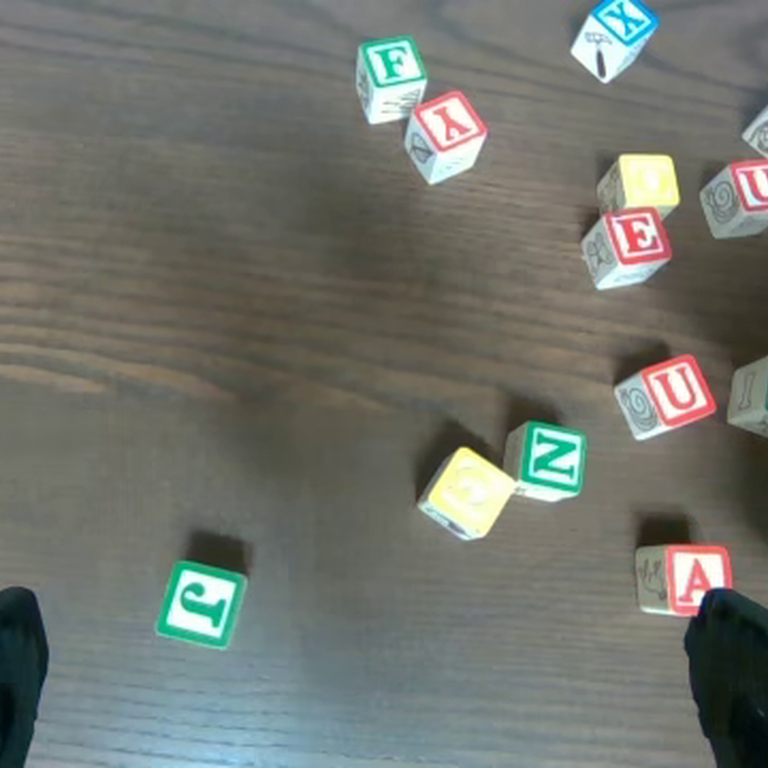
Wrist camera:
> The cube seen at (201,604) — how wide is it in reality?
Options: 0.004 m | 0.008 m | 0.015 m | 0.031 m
0.031 m
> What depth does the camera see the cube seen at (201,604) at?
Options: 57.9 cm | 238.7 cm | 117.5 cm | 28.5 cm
28.5 cm
